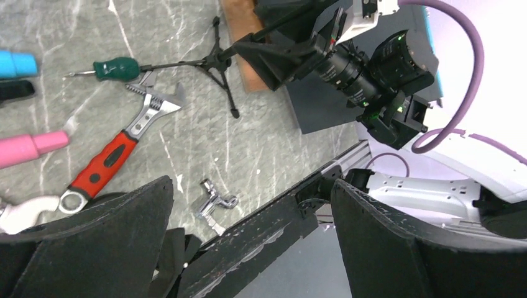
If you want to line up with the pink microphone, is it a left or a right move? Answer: Left.
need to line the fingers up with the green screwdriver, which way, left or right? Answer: Left.
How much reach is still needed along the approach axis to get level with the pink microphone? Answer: 4.5 in.
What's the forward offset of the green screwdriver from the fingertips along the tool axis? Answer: 10.1 in.
